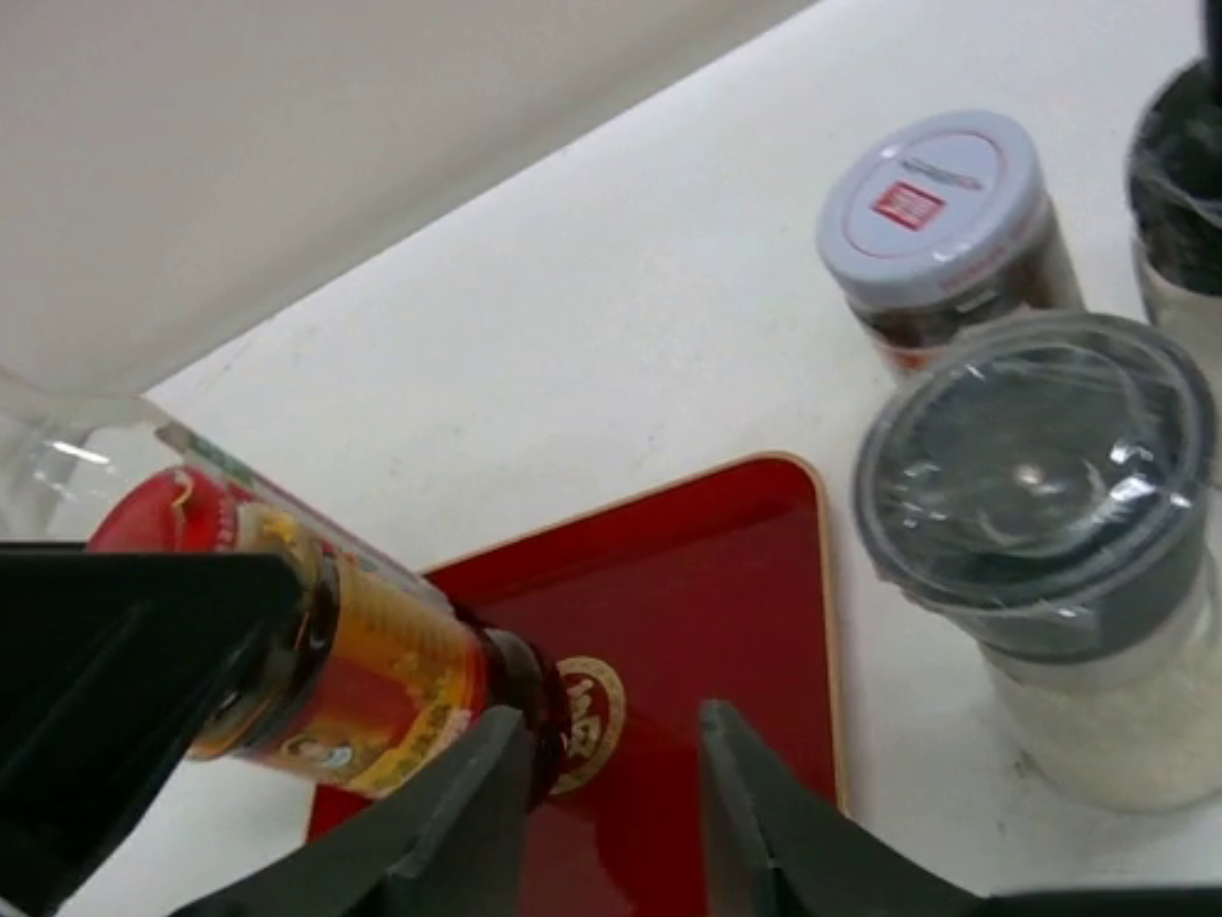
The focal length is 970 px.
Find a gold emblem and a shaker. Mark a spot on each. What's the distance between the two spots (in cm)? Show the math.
Gold emblem: pixel (597, 701), depth ≈ 37.2 cm
Shaker: pixel (1028, 494), depth ≈ 16.6 cm
Offset across the image ≈ 10.1 cm
Depth offset = 37.2 − 16.6 = 20.6 cm
Distance = √(offset across the image² + depth offset²) = √(10.1² + 20.6²) = 22.9 cm
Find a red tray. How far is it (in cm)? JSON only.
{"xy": [691, 585], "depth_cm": 37.3}
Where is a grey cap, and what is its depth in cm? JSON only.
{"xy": [937, 208], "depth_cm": 25.9}
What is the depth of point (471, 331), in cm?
54.7
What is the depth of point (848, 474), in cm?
35.7
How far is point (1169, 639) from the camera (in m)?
0.184
